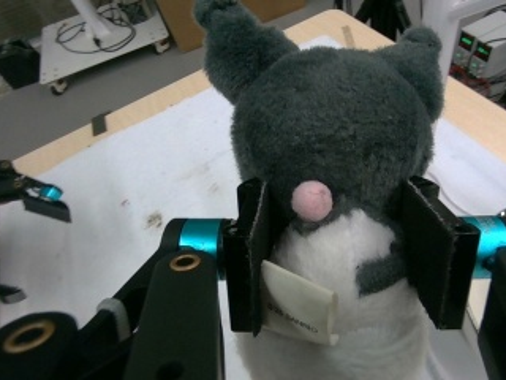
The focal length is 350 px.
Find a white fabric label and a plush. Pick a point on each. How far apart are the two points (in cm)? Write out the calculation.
White fabric label: at (299, 304), depth ≈ 7.7 cm
Plush: at (337, 106), depth ≈ 8.3 cm
Difference across the image ≈ 4.6 cm
Depth difference = 8.3 − 7.7 = 0.6 cm
Distance = √(difference across the image² + depth difference²) = √(4.6² + 0.6²) = 4.6 cm
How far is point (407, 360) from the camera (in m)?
0.091
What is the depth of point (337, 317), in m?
0.081
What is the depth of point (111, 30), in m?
1.818
